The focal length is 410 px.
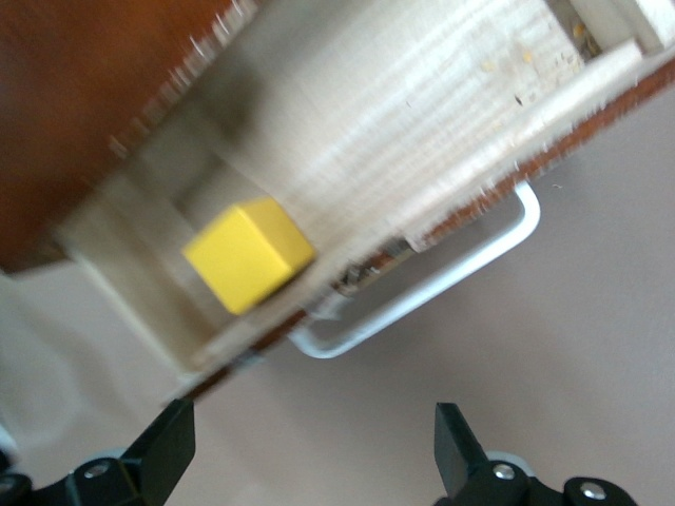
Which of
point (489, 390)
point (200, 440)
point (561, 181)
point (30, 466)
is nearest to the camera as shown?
point (561, 181)

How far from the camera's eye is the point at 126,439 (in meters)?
0.518

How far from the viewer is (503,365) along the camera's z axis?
0.387 meters

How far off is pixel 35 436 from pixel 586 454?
680 millimetres

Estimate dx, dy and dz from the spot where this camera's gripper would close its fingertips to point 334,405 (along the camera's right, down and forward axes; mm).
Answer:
(4, 98, 277)

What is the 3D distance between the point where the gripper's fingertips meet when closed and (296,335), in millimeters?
99

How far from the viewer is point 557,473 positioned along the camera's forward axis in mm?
399

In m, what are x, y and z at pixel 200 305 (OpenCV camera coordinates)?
(-0.100, 0.034, 0.292)

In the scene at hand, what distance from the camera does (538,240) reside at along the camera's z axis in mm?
353

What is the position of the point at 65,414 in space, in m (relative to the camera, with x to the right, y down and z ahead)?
(-0.363, 0.208, 0.534)

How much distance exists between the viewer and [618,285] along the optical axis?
34.6 centimetres

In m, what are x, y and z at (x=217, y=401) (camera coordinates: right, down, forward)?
(-0.144, 0.168, 0.477)

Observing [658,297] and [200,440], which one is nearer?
[658,297]

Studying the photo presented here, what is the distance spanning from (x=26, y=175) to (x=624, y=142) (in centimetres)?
40.4

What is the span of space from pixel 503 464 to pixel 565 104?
15.2 cm

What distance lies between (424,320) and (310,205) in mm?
193

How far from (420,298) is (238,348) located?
0.352ft

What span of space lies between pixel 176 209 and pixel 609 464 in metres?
0.446

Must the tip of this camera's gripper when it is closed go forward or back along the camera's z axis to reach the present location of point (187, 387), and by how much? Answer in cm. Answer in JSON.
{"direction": "forward", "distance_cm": 7.7}

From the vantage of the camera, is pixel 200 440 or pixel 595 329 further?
pixel 200 440

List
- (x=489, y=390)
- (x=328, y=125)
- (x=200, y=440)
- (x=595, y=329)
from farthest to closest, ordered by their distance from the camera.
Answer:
(x=200, y=440), (x=489, y=390), (x=595, y=329), (x=328, y=125)

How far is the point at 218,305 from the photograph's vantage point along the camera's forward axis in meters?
0.291

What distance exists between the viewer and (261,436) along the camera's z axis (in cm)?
47.5

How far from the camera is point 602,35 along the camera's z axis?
0.194 metres

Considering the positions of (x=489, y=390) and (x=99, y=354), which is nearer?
(x=489, y=390)

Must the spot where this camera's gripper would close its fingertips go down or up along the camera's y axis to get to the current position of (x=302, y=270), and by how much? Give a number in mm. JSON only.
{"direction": "up", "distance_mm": 55}

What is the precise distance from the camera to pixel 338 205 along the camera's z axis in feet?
0.839
